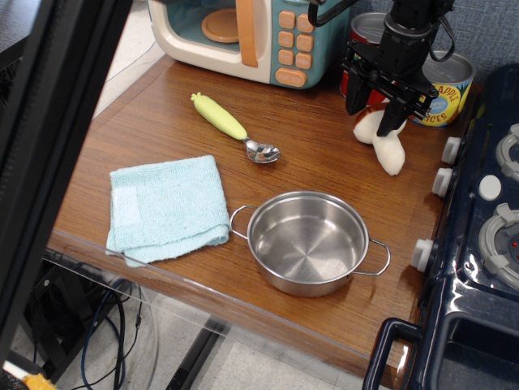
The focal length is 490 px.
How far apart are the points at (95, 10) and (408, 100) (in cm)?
35.0
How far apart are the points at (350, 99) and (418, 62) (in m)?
0.073
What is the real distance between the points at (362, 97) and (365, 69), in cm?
3.3
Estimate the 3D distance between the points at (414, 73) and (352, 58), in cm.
6.5
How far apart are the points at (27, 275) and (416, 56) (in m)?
0.382
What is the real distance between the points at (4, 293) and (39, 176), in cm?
4.6
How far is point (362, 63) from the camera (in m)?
0.476
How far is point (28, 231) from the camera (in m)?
0.173
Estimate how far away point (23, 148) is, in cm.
16.2
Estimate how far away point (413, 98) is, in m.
0.451
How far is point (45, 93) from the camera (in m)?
0.158
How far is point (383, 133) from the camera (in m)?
0.488
